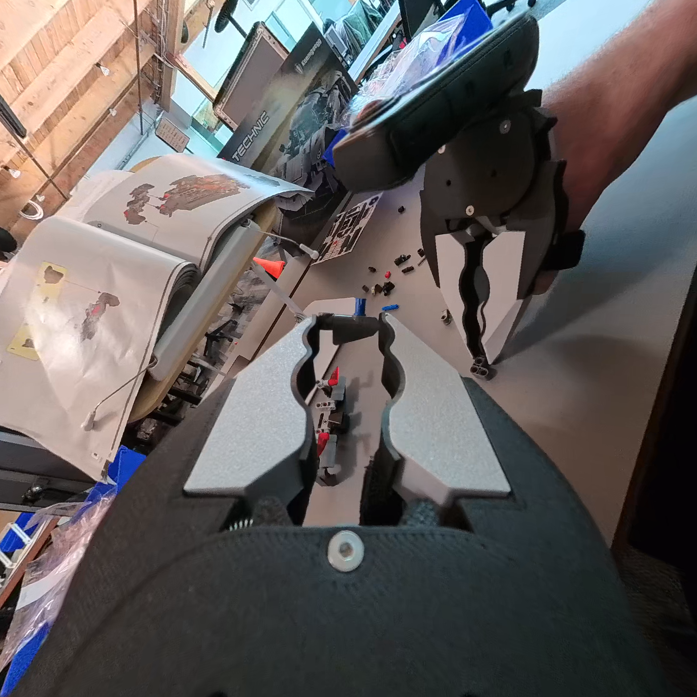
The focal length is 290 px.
Along the viewing direction, how far away is the surface at (508, 129)? Spell it out.
Answer: One hundred forty-eight millimetres
Along the viewing direction, how far away is the surface at (357, 136)? Spell it out.
Answer: One hundred twenty-one millimetres
Along the viewing direction, how far away is the surface at (329, 436)? Spell it out.
Answer: Two hundred sixty-nine millimetres
Along the viewing direction, how far away is the surface at (92, 29)? Spell it out.
Answer: Four thousand one hundred thirty-six millimetres
Along the viewing direction, how far away is the surface at (6, 225)? Spell it out.
Answer: Four thousand seven hundred eighty-seven millimetres
Along the viewing direction, how far away is the surface at (63, 121)? Spell it out.
Answer: Four thousand seven hundred seventy-seven millimetres
